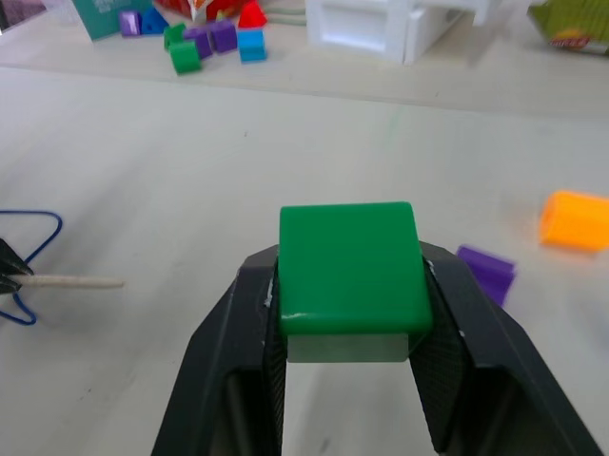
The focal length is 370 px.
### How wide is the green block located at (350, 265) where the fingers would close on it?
1.1 in

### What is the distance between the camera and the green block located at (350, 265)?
2.9 in

